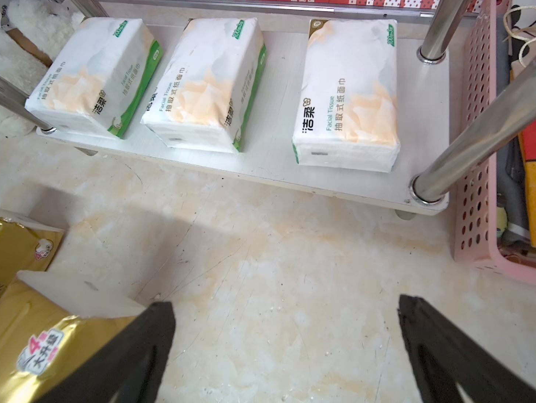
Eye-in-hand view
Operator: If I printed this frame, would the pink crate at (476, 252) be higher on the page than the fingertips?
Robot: yes
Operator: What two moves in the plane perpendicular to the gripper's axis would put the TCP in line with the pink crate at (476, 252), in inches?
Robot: 6.7 inches to the right, 2.6 inches down
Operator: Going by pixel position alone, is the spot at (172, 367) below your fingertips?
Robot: yes
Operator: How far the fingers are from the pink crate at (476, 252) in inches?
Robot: 8.4 inches
